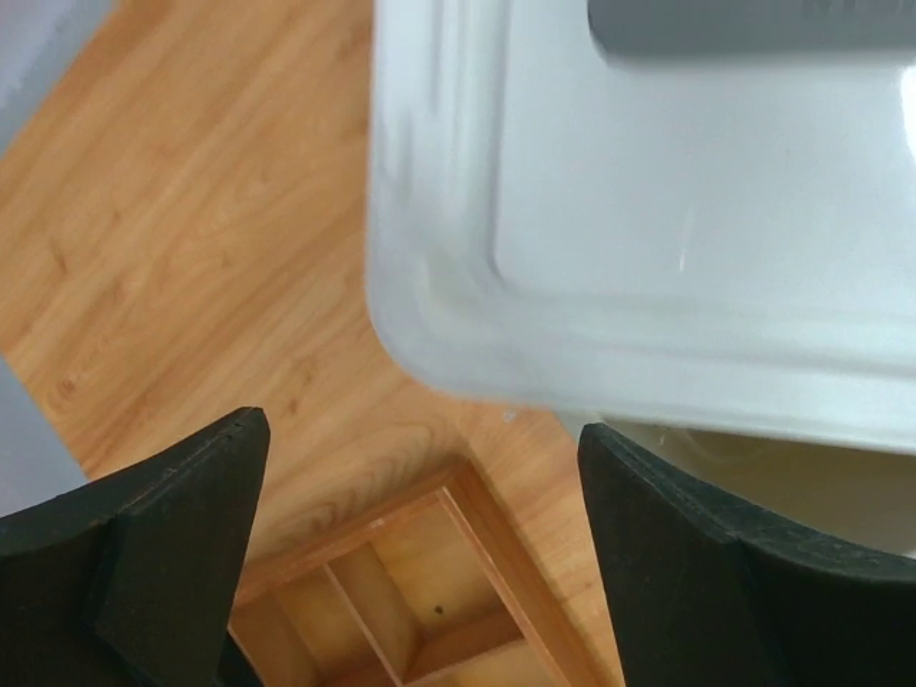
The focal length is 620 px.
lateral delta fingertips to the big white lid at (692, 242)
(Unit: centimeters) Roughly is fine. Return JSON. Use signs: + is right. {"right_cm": 7}
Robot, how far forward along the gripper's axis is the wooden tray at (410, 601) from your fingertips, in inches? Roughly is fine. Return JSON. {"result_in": 2}
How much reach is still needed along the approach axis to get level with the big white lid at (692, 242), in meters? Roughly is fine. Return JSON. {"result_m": 0.05}
